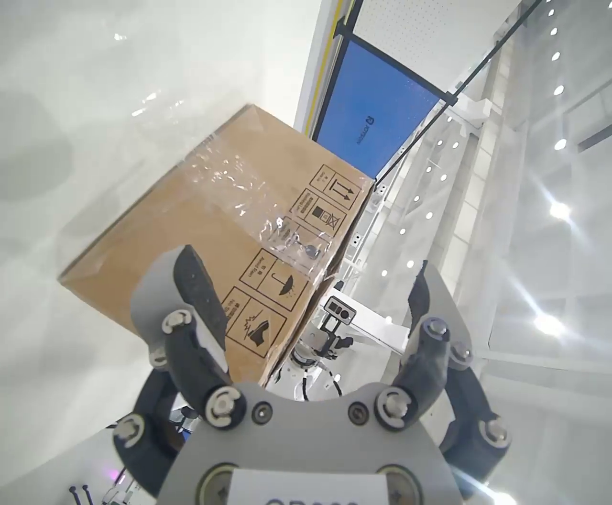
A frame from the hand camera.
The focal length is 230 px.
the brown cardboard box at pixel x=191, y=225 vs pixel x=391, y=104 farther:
pixel x=391, y=104
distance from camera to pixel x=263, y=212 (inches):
7.9
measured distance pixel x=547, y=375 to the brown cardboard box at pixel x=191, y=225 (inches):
304.2
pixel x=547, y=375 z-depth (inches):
187.3
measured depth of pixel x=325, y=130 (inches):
110.8
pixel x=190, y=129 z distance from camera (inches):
7.5
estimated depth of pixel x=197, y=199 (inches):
7.5
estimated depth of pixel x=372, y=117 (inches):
93.5
